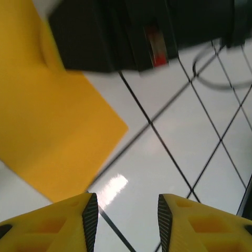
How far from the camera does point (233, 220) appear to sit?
65 millimetres

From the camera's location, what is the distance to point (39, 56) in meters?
0.163

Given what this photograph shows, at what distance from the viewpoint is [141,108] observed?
221 millimetres

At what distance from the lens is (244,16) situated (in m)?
0.113

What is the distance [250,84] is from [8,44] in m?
0.413

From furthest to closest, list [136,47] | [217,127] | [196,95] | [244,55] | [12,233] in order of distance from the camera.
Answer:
[244,55] > [217,127] > [196,95] > [136,47] > [12,233]

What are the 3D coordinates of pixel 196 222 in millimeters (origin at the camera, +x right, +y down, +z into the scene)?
(23, 32, 69)

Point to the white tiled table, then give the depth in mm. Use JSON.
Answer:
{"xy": [183, 137], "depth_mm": 256}

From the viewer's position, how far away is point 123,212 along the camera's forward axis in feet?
0.618

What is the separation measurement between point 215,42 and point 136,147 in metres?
0.118

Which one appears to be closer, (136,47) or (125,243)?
(136,47)

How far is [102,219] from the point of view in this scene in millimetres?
176

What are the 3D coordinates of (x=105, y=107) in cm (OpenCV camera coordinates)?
(-1.9, -1.7, 19.4)

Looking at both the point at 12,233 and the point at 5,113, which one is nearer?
the point at 12,233

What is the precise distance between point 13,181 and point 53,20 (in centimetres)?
10.9

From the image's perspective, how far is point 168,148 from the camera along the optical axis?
0.778ft

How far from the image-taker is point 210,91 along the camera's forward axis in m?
0.310

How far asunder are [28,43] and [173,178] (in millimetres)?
193
